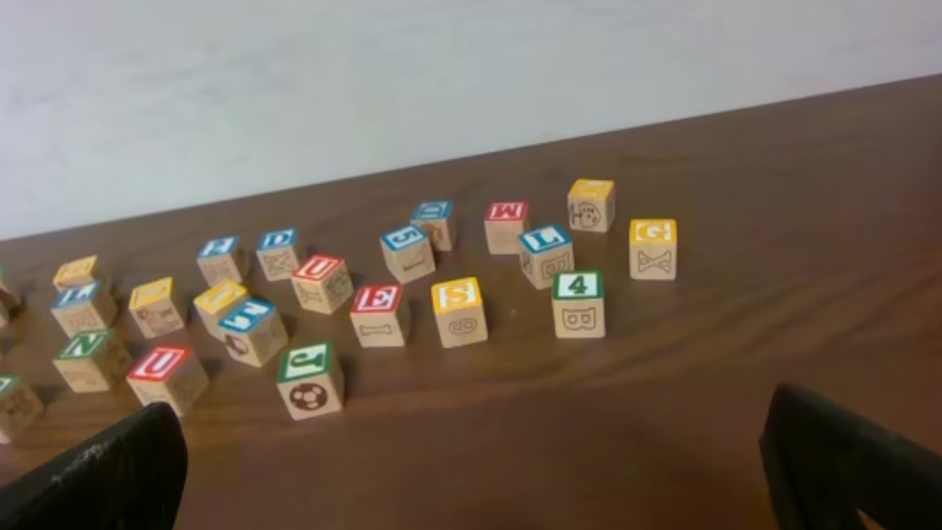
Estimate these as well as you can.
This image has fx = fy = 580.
depth reading for the green-faced cube near x=311, y=380: 12.7 inches
left or right the red-faced cube near x=382, y=315: Left
tool tip to the red-faced cube near x=382, y=315 along axis: 9.4 inches
the green-faced cube near x=311, y=380 left/right from fingers: 3.4 inches left
